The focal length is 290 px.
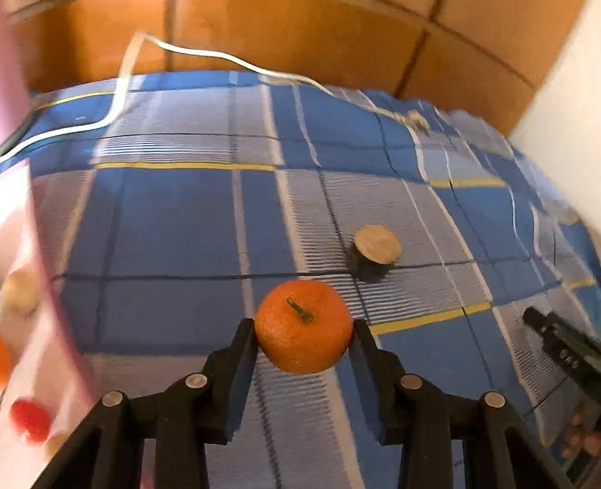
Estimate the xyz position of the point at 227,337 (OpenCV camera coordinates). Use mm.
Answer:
(-42, 53, 155)

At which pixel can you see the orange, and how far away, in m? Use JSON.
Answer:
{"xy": [304, 325], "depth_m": 0.096}

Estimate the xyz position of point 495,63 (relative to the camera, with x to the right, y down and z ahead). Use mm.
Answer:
(385, -362, 387)

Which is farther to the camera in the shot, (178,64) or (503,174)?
(503,174)

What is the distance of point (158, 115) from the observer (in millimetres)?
259

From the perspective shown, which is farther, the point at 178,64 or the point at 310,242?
the point at 178,64

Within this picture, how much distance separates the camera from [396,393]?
0.225 feet

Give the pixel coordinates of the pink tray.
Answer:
(19, 224)

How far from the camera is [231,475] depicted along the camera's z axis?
107 millimetres

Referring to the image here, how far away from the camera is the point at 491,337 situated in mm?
195

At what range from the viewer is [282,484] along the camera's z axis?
0.357 feet

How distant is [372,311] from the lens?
18.9 cm

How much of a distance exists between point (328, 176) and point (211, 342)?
17.9cm

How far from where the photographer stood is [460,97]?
45.7 cm

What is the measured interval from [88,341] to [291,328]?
5.00 inches

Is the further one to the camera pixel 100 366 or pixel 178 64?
pixel 178 64

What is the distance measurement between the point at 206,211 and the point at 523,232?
1.251 ft

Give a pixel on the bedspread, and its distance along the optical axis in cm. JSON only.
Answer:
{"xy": [192, 224], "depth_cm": 19.5}

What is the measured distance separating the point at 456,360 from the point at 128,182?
0.950 feet

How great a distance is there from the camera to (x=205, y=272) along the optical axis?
177 millimetres
